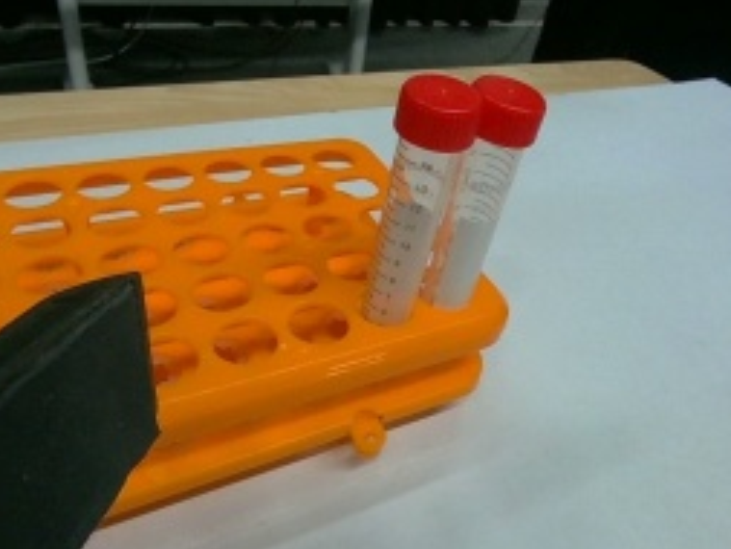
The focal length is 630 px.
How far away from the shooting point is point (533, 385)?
0.247 m

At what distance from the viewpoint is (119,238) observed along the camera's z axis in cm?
20.9

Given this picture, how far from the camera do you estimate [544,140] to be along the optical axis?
42.1 cm

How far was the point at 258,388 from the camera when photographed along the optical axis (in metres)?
0.171

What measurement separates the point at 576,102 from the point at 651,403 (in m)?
0.305

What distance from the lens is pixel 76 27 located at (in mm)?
1490

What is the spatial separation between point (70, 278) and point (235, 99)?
27.7 centimetres

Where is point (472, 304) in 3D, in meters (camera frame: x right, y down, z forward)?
(0.035, 0.010, 0.205)

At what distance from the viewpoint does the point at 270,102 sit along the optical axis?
445 millimetres

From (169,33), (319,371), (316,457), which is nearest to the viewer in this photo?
(319,371)

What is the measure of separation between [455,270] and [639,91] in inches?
16.59

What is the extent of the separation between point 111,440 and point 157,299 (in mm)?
119

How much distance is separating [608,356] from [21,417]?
24.6cm

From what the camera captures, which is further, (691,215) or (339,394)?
(691,215)

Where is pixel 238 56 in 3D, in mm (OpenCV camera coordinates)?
(-394, -682, 1982)

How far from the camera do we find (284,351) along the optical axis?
17.9 cm

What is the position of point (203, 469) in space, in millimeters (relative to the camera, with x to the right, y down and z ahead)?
(-45, 55, 179)

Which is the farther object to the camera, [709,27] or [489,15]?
[489,15]

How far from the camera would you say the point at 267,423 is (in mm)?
186

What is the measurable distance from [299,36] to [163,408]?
86.64 inches

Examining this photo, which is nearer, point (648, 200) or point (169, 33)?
point (648, 200)

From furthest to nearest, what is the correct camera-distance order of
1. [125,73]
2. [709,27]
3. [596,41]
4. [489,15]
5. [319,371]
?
[489,15] > [125,73] > [596,41] > [709,27] > [319,371]

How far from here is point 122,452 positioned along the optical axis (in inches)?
3.17
